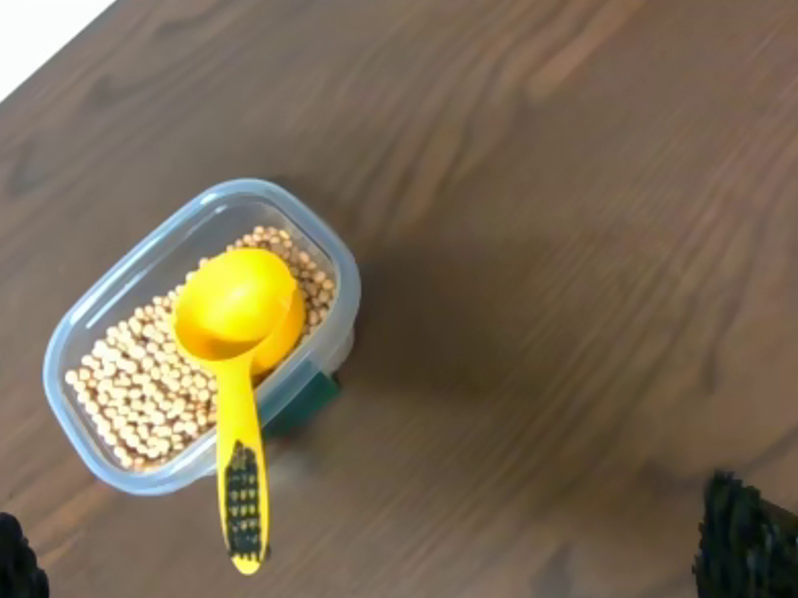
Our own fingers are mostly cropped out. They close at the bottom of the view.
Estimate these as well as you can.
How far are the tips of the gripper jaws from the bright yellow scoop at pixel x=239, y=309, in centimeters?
about 25.1 cm
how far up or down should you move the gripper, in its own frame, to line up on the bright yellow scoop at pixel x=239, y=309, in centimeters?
down: 5.7 cm
